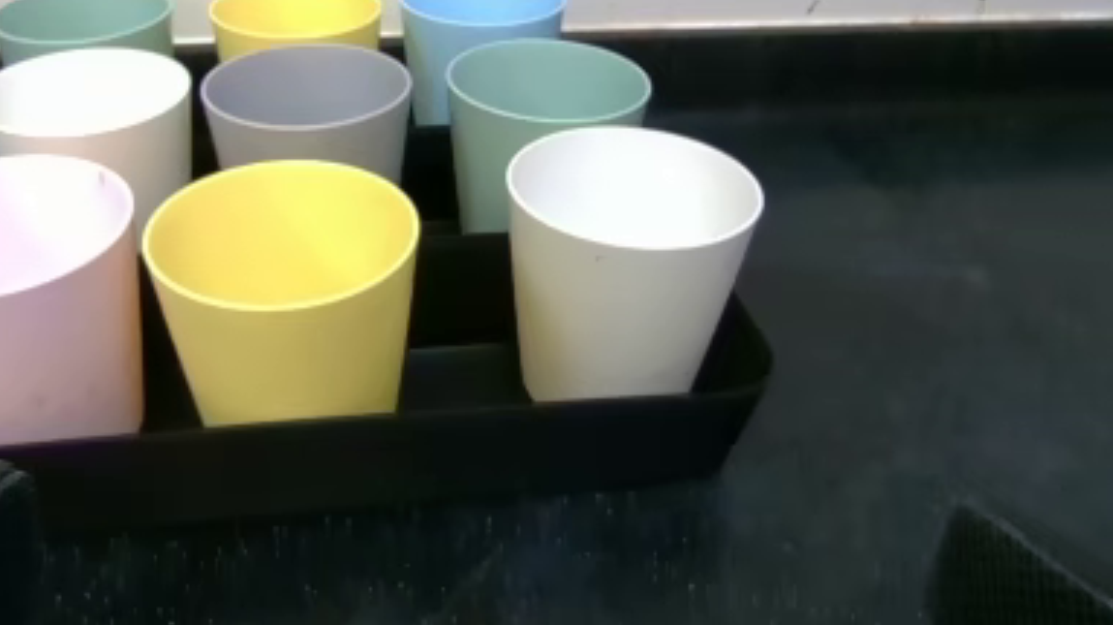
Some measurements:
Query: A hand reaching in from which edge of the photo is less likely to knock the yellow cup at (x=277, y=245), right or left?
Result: right
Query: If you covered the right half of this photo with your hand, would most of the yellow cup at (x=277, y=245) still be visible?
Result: yes
